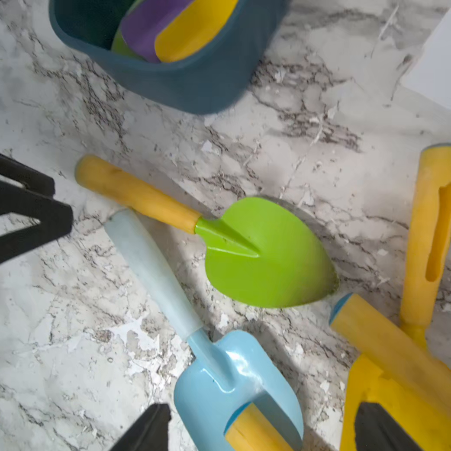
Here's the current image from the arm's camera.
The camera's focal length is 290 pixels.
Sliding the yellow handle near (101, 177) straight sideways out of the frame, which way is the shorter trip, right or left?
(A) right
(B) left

B

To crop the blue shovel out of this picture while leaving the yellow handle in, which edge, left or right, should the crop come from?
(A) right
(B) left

A

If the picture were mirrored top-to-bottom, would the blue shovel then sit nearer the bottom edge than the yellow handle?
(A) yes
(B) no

B

